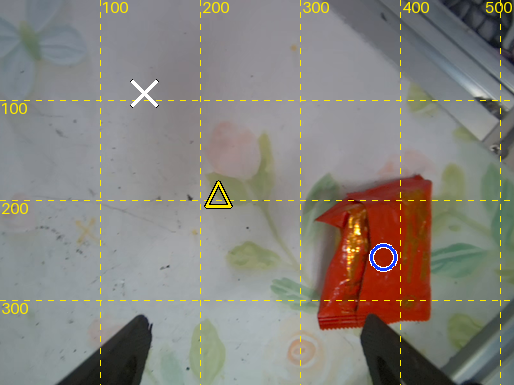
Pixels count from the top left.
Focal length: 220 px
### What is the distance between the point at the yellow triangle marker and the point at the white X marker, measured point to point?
0.097 metres

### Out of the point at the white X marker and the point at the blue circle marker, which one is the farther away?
The point at the white X marker

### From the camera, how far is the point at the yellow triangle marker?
0.174 metres

